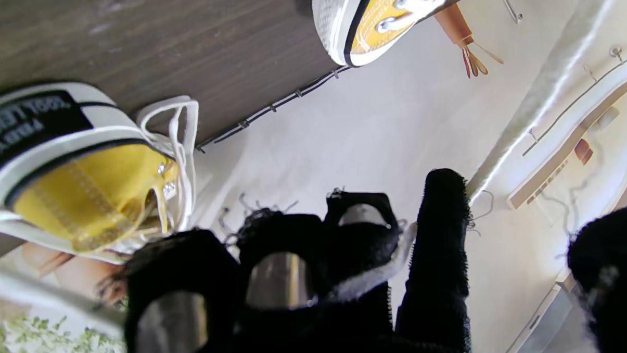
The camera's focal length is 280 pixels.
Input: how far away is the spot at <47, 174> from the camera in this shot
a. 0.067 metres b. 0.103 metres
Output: b
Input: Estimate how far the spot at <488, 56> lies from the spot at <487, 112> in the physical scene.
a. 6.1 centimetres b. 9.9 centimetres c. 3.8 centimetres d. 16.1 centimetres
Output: b
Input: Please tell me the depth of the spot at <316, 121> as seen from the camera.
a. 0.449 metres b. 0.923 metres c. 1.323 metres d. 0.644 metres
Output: a
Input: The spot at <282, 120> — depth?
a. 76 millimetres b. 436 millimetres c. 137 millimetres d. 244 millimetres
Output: b
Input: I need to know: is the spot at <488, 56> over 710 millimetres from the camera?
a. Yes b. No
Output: b
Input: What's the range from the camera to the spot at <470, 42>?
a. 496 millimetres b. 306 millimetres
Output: a
